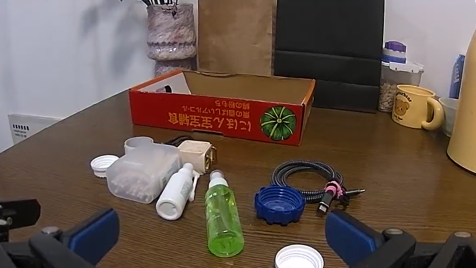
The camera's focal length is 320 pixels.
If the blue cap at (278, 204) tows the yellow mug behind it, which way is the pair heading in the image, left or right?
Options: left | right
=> left
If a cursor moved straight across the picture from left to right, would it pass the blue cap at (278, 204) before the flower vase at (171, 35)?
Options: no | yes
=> no
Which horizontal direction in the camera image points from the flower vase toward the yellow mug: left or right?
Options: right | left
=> right
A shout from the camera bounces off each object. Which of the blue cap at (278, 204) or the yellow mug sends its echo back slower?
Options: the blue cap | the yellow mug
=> the yellow mug
